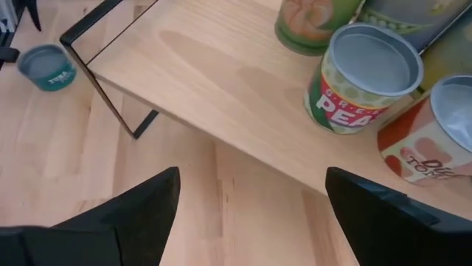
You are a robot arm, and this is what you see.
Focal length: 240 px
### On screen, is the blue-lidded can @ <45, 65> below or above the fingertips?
Above.

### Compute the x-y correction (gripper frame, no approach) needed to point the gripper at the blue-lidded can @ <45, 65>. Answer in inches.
11.5 to the left; 1.1 up

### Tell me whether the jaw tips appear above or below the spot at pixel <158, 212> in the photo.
Above.

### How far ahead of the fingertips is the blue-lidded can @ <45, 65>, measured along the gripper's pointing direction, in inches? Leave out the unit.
10.5

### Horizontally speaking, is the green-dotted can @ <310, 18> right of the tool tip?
Yes.

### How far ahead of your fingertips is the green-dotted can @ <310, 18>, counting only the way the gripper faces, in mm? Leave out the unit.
130

